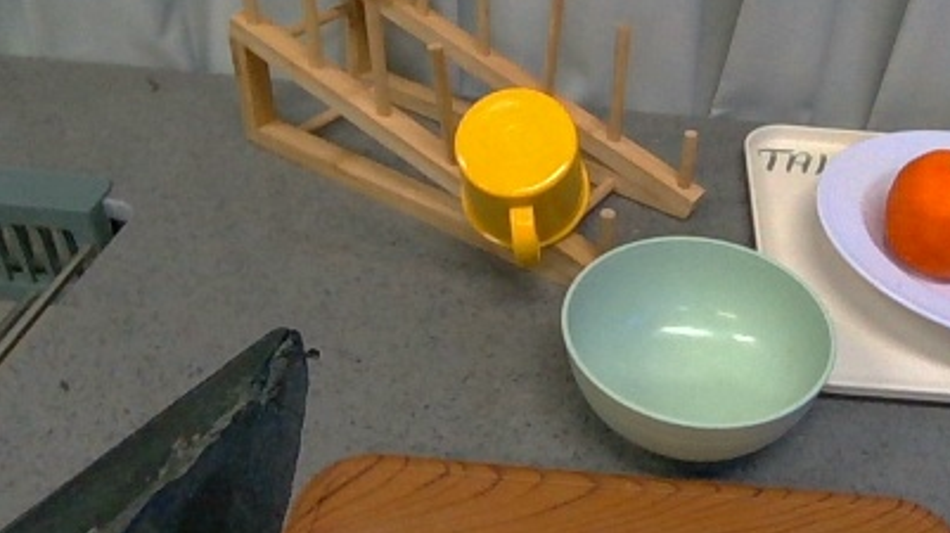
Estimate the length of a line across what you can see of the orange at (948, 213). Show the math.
Actual size ≈ 8.0 cm
Endpoints: (948, 150), (948, 280)
Size in pixels = 280 - 150 = 130 px
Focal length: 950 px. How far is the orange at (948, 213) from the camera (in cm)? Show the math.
Depth = focal length × actual size / size in pixels = 950 × 8.0 / 130 = 58.5 cm
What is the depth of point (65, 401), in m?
0.484
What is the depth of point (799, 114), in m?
0.770
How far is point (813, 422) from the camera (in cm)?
49.9
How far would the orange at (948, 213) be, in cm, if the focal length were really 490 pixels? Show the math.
Depth = focal length × actual size / size in pixels = 490 × 8.0 / 130 = 30.2 cm
